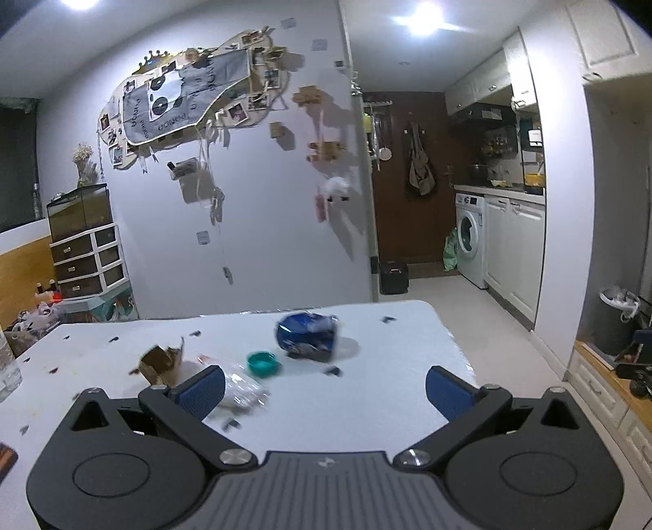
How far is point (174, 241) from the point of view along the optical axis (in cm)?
120.1

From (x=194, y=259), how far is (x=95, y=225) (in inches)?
20.19

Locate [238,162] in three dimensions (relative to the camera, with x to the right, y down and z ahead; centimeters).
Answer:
(-33.6, -52.1, 106.4)

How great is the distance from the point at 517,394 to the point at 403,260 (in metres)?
2.208

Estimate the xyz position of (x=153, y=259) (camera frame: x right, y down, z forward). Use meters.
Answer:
(-0.793, -0.176, 1.236)

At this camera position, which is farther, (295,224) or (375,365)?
(295,224)

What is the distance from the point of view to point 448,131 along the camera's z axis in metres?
2.737

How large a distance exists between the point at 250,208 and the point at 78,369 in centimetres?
84.6

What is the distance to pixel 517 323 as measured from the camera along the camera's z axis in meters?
1.885

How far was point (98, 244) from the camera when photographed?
1052 mm

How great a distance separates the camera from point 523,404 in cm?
8.0

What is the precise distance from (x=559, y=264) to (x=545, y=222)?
0.277 metres

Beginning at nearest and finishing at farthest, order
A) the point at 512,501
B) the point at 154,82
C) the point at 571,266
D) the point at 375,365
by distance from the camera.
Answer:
the point at 512,501
the point at 375,365
the point at 154,82
the point at 571,266

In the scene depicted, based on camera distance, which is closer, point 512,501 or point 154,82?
point 512,501

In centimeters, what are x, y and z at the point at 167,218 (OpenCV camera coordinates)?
(-68.4, -34.2, 116.2)

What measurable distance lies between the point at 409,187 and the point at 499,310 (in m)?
1.613

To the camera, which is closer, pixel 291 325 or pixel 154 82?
pixel 291 325

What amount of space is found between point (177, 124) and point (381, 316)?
110.0cm

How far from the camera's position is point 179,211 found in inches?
45.23

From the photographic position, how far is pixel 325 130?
1003mm

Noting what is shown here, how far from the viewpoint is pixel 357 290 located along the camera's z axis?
48.47 inches

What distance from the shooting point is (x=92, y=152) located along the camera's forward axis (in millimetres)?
1012

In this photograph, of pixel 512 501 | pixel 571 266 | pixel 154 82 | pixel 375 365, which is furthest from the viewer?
pixel 571 266
